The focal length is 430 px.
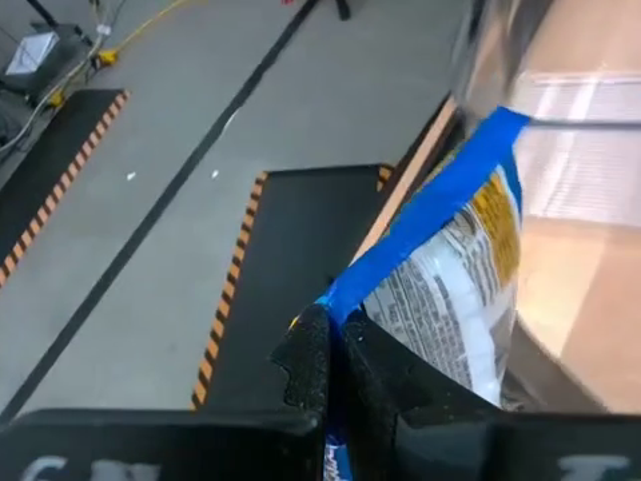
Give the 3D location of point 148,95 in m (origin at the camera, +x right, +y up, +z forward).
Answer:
(-0.863, 0.726, 2.105)

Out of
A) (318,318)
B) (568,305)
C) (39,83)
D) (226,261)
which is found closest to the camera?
(318,318)

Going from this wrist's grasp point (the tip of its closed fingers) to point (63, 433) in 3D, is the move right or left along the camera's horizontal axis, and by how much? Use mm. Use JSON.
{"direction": "left", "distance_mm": 23}

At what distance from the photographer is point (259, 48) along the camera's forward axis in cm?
199.2

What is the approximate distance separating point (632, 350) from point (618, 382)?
0.063 ft

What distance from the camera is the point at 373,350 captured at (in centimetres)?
7.9

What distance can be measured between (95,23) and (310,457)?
11.013ft

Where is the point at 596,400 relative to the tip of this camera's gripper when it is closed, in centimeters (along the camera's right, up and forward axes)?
(14.1, -6.3, 12.3)

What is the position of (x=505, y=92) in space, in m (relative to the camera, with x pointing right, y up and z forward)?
(0.141, 0.114, 0.344)

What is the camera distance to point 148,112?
202.9 cm

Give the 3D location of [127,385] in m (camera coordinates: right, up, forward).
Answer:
(-0.610, -0.458, 1.310)

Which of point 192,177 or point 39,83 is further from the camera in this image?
point 39,83

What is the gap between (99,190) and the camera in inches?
72.86

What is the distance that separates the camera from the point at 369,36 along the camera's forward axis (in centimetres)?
178.1

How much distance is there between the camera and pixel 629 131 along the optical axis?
303 mm

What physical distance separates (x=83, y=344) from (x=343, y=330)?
1.634 m

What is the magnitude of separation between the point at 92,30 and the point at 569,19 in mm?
3080

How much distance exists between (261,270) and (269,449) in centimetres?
130.9

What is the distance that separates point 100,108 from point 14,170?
0.574 metres

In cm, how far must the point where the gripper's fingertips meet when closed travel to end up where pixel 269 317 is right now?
115.4

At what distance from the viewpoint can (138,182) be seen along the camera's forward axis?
1787mm

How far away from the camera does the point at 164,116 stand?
1.963 metres

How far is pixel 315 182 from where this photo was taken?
144.6 cm

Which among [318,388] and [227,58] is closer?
[318,388]

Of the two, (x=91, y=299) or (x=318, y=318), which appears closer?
(x=318, y=318)

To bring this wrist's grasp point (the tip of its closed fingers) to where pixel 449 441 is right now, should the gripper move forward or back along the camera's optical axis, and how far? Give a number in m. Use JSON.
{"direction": "back", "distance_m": 0.065}

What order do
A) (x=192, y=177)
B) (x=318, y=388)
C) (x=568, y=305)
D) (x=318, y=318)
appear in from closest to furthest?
(x=318, y=388) < (x=318, y=318) < (x=568, y=305) < (x=192, y=177)
